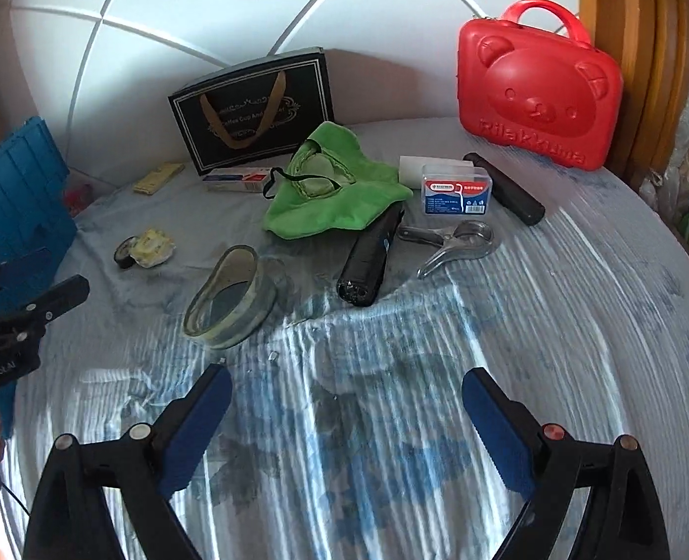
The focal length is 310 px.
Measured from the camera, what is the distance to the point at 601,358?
0.21 m

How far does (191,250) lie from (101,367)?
20.4 centimetres

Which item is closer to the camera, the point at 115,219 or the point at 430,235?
the point at 430,235

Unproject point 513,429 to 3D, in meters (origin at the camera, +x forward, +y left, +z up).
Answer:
(0.070, -0.048, -0.043)

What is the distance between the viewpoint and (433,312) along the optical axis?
0.906 ft

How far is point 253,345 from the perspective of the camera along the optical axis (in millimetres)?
277

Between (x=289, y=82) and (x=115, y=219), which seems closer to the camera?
(x=289, y=82)

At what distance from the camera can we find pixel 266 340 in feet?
0.91

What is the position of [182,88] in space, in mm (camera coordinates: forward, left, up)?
(405, 288, 343)

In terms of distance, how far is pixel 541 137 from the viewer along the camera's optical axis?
397 mm

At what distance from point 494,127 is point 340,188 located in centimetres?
32.3

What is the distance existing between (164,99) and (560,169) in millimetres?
801

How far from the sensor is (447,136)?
1.664 ft

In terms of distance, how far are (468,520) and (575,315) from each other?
22.3 cm

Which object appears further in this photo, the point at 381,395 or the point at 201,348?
the point at 201,348

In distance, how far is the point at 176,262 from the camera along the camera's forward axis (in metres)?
0.37

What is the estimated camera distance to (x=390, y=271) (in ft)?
1.03
